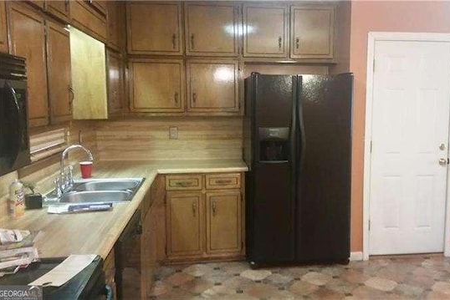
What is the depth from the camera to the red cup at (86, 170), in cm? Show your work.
Edge pixels: (86, 161), (86, 178)
Real span across the line of sight ≈ 13.3 cm
Apparent span = 178 - 161 = 17 px
Focal length ≈ 430 px
Distance from the camera = focal length × real span / apparent span = 430 × 13.3 / 17 = 336.4 cm
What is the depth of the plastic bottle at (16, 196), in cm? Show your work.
Edge pixels: (15, 180), (17, 217)
Real span across the line of sight ≈ 18.7 cm
Apparent span = √((17 - 15)² + (217 - 180)²) = 37 px
Distance from the camera = focal length × real span / apparent span = 430 × 18.7 / 37 = 217.3 cm
